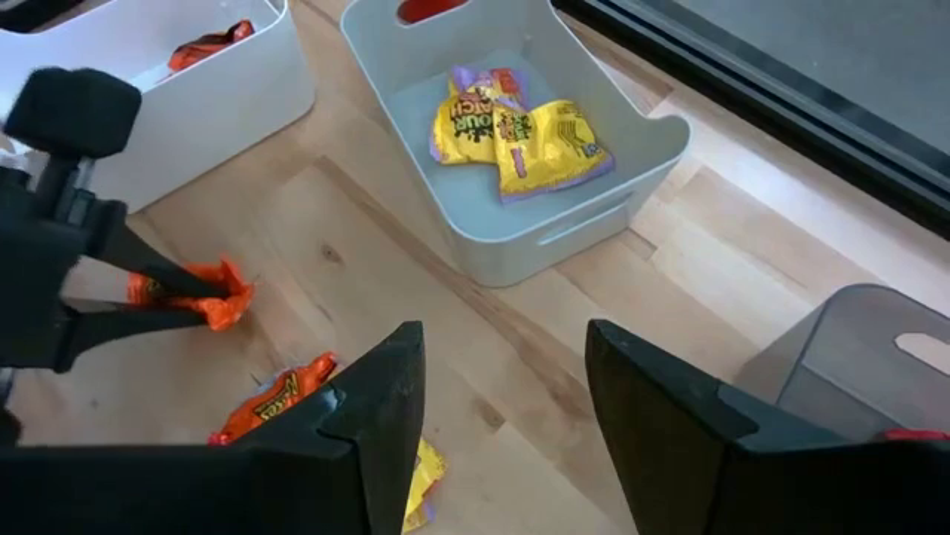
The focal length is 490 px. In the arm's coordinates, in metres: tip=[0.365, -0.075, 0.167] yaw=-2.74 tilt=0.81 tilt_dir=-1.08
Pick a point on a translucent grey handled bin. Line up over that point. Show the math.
Translucent grey handled bin: at (836, 373)
Spot straight below the gripper: (523, 436)
Offset right in the image ≈ 0.175 m
Offset up in the image ≈ 0.030 m
Image right, in the arm's axes = (cos(yaw), sin(yaw)) = (cos(-2.74), sin(-2.74)) = (-0.920, -0.391)
Image up, in the arm's axes = (-sin(yaw), cos(yaw)) = (0.391, -0.920)
Move = offset right × image right + offset up × image up = 0.175 × (-0.920, -0.391) + 0.030 × (0.391, -0.920) = (-0.149, -0.096) m
Goal = tip + move = (0.365, -0.075) + (-0.149, -0.096) = (0.216, -0.171) m
Distance to move = √((-0.149)² + (-0.096)²) = 0.177 m
Lined up to begin with (within 0.02 m)? 0.177 ≥ 0.02, so no
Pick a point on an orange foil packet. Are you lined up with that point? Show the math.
Orange foil packet: at (223, 311)
Spot straight below the gripper: (523, 436)
Offset right in the image ≈ -0.163 m
Offset up in the image ≈ 0.062 m
Image right, in the arm's axes = (cos(yaw), sin(yaw)) = (cos(-2.74), sin(-2.74)) = (-0.920, -0.391)
Image up, in the arm's axes = (-sin(yaw), cos(yaw)) = (0.391, -0.920)
Move = offset right × image right + offset up × image up = -0.163 × (-0.920, -0.391) + 0.062 × (0.391, -0.920) = (0.174, 0.007) m
Goal = tip + move = (0.365, -0.075) + (0.174, 0.007) = (0.539, -0.068) m
Distance to move = √(0.174² + 0.007²) = 0.174 m
Lined up (within 0.02 m)? 0.174 ≥ 0.02, so no
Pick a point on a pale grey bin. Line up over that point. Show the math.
Pale grey bin: at (515, 237)
Spot straight below the gripper: (523, 436)
Offset right in the image ≈ 0.001 m
Offset up in the image ≈ 0.080 m
Image right, in the arm's axes = (cos(yaw), sin(yaw)) = (cos(-2.74), sin(-2.74)) = (-0.920, -0.391)
Image up, in the arm's axes = (-sin(yaw), cos(yaw)) = (0.391, -0.920)
Move = offset right × image right + offset up × image up = 0.001 × (-0.920, -0.391) + 0.080 × (0.391, -0.920) = (0.030, -0.074) m
Goal = tip + move = (0.365, -0.075) + (0.030, -0.074) = (0.395, -0.149) m
Distance to move = √(0.030² + (-0.074)²) = 0.080 m
Lined up to begin with (within 0.02 m)? 0.080 ≥ 0.02, so no
